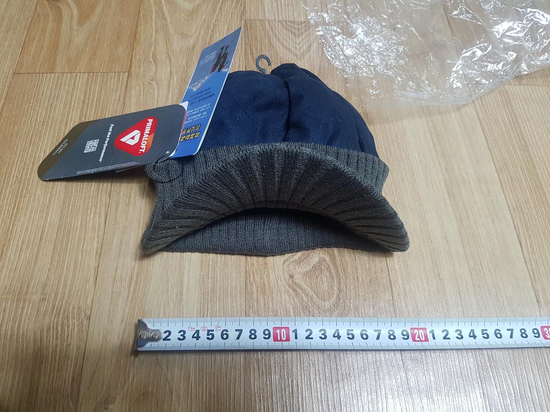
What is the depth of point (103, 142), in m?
0.330
